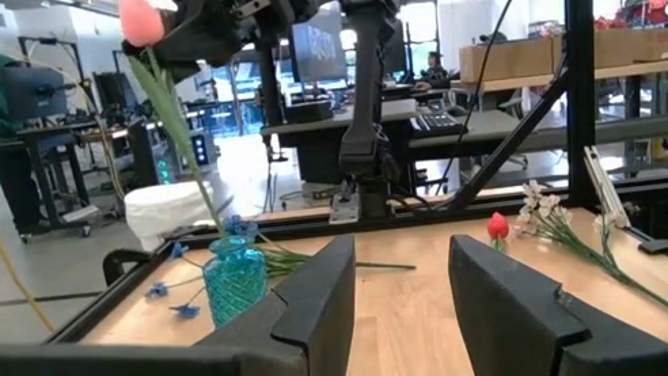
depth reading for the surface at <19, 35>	4.88 m
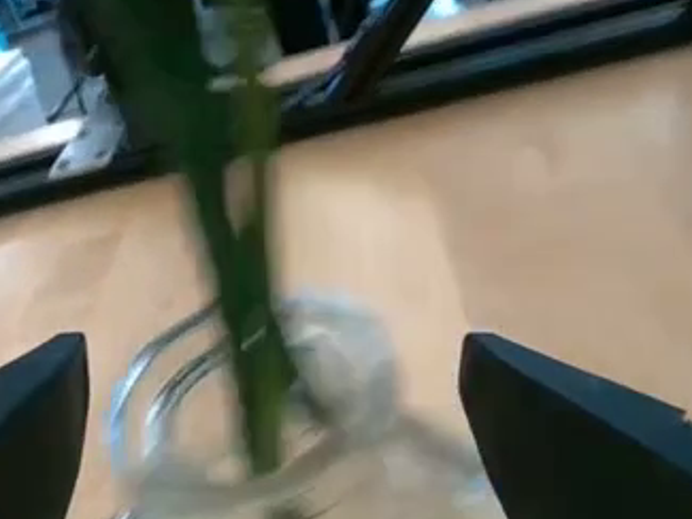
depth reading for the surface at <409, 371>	0.28 m
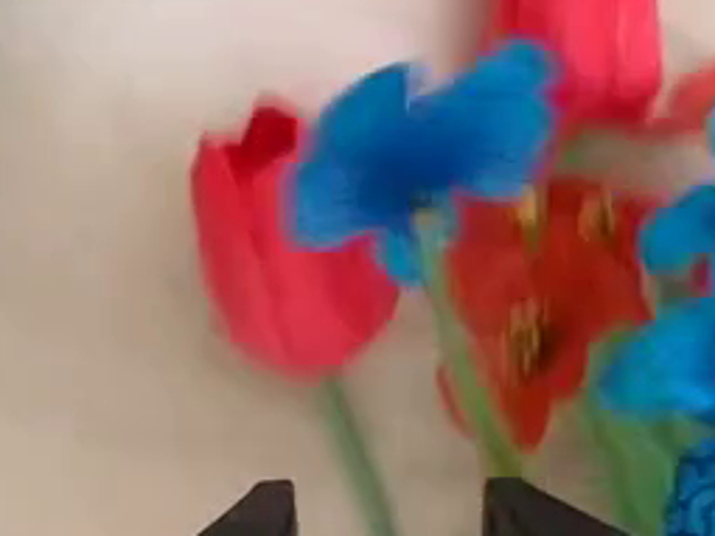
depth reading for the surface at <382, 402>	0.19 m
